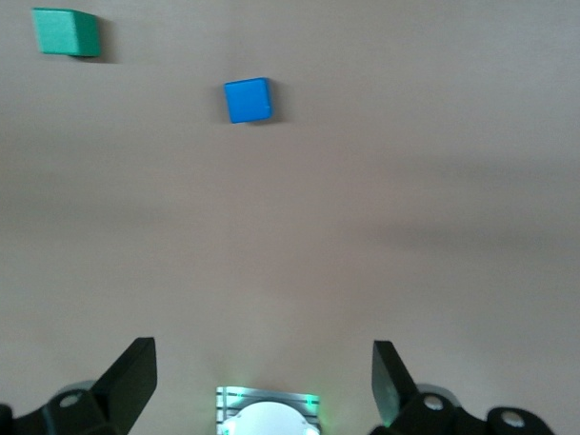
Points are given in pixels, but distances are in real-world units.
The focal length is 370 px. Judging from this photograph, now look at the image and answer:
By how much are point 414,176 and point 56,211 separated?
0.55m

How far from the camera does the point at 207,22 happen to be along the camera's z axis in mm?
465

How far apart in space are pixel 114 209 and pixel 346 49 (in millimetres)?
413

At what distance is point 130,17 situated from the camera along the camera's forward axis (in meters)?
0.47

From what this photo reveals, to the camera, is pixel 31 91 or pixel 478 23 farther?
pixel 31 91

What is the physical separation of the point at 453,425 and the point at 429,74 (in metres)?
0.46

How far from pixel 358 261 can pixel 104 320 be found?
1.503 ft

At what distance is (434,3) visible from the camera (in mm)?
440

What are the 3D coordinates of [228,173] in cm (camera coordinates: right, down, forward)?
(-9.0, -6.4, 53.8)

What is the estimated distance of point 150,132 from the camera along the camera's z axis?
523 mm

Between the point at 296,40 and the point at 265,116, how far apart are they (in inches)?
4.20

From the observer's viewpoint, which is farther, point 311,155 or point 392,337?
point 392,337

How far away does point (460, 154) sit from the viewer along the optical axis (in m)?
0.51

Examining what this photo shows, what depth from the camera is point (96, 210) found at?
1.886ft

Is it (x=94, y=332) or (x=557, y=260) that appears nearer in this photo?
(x=557, y=260)

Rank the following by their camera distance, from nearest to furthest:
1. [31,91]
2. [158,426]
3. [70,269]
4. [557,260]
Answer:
[31,91]
[557,260]
[70,269]
[158,426]

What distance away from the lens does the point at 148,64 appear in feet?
1.60

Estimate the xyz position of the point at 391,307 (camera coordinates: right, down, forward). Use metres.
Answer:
(0.167, 0.148, 0.604)

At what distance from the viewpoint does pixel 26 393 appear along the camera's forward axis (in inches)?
28.92

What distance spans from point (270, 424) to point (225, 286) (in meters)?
0.27

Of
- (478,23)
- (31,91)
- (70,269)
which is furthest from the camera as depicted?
(70,269)

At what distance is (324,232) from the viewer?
0.56 m

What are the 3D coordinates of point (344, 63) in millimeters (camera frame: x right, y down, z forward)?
(70, -199, 472)
